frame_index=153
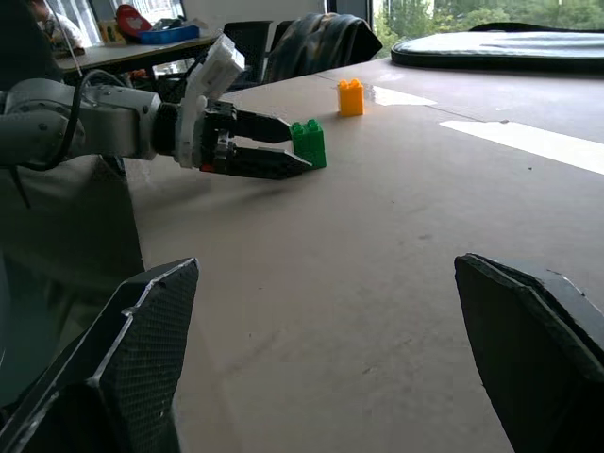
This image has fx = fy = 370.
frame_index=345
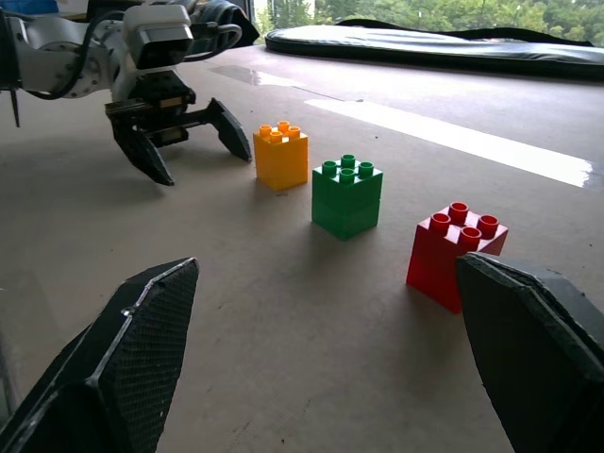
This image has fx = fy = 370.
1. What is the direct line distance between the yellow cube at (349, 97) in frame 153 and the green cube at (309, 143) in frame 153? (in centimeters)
roughly 17.6 cm
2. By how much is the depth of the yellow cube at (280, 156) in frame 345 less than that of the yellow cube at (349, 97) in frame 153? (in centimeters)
22.2 cm
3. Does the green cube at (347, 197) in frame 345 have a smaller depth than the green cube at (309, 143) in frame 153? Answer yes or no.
yes
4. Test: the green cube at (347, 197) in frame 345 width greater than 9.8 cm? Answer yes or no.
no
